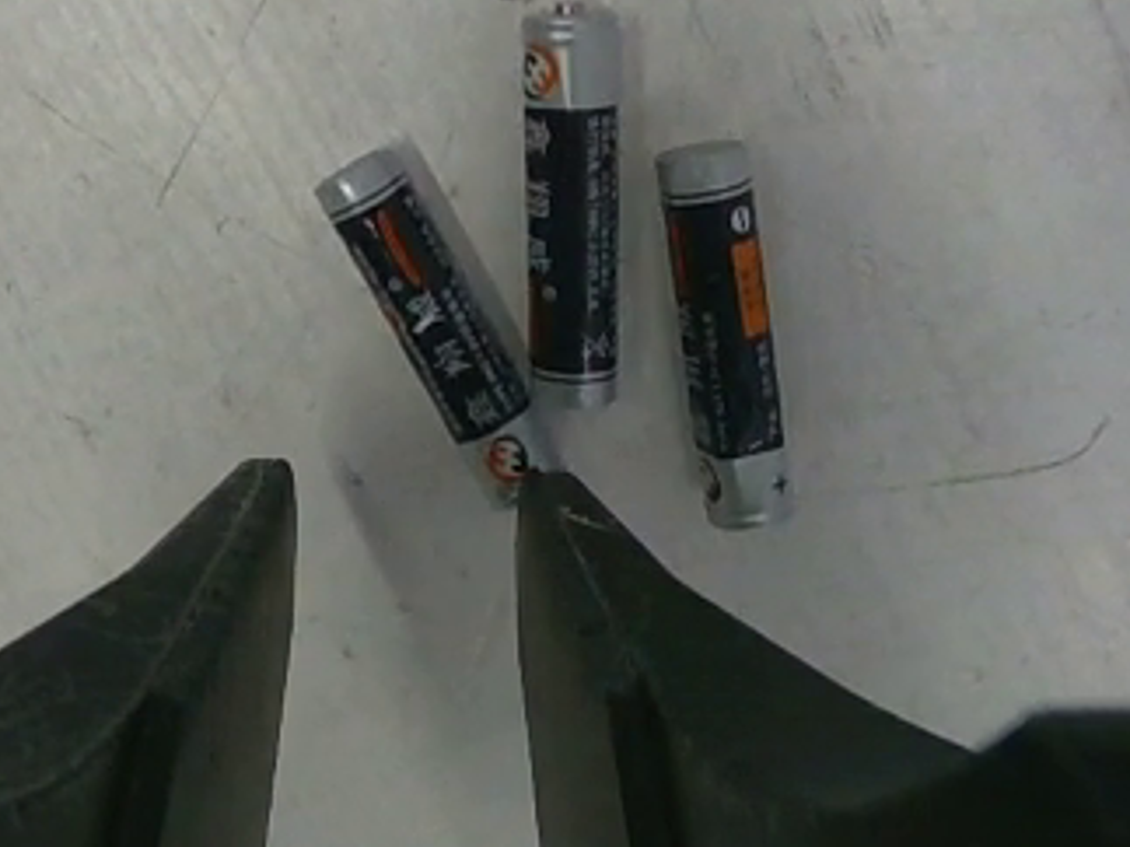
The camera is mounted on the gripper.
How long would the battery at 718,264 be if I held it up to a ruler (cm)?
4.2 cm
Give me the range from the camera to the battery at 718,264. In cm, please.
14.4 cm
